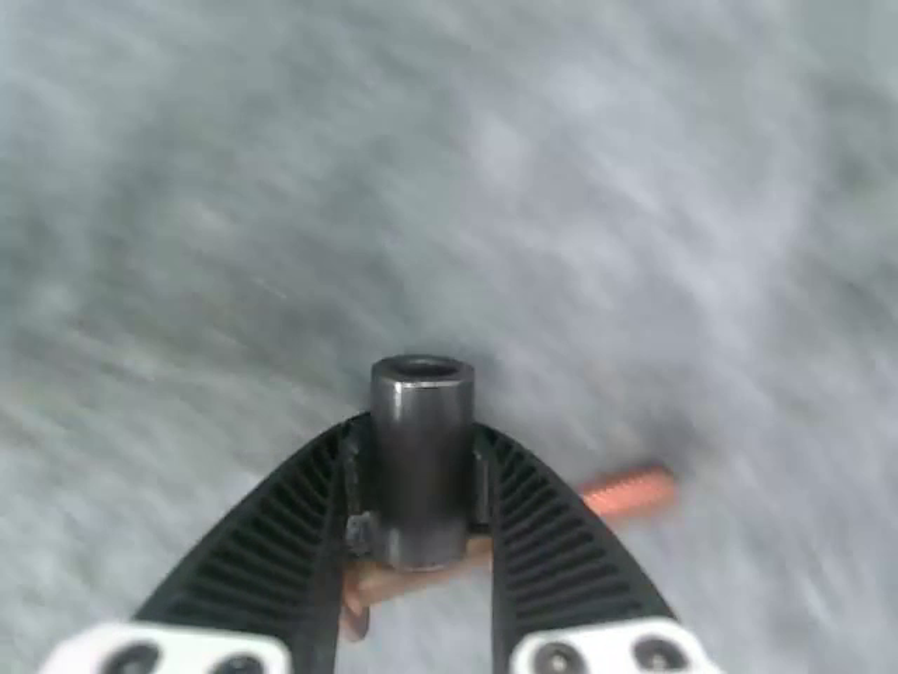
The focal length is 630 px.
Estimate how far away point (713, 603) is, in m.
0.14
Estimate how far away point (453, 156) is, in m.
0.11
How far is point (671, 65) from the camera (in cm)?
10.3
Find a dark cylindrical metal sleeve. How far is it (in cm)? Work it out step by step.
Location: (423, 393)
Opposite edges: (418, 569), (423, 356)
Span in pixels = sqrt((423 - 418)^2 + (569 - 356)^2) = 213 px
True span ≈ 3.9 cm
Distance from the camera = focal length * true span / span in pixels = 630 * 3.9 / 213 = 11.5 cm
